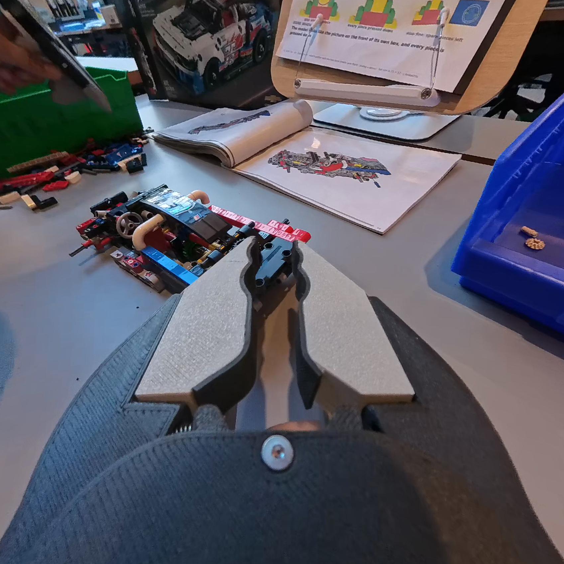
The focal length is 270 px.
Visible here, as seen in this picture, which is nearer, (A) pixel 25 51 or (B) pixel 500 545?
(B) pixel 500 545

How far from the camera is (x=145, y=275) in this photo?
0.24m

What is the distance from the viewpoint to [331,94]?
15.12 inches

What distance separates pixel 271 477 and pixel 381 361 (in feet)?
0.13

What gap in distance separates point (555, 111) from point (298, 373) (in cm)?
26.7

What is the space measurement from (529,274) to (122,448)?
0.21 metres

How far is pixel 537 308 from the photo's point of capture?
171 millimetres

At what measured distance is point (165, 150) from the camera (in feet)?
1.53

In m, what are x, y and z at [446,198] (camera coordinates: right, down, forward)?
(0.184, -0.095, 0.300)

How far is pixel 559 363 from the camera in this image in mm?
175

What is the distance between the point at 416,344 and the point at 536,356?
0.16 meters

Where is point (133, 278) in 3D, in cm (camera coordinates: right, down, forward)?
(-14.4, -0.4, 25.6)

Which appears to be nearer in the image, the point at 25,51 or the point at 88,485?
the point at 88,485

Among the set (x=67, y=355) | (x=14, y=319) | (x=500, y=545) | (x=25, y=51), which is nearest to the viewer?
(x=500, y=545)

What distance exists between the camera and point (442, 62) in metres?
0.32

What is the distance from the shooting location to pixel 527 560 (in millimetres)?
44

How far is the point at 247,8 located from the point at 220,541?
0.68 m

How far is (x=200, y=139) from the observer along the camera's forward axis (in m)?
0.41

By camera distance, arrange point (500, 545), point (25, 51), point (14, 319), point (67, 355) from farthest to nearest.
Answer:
point (25, 51) → point (14, 319) → point (67, 355) → point (500, 545)

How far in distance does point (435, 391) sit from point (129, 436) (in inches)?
2.75

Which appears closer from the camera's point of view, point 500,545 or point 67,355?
point 500,545

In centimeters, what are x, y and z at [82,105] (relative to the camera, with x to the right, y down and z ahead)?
(-35.6, -31.6, 45.3)

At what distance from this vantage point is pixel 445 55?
0.31 meters
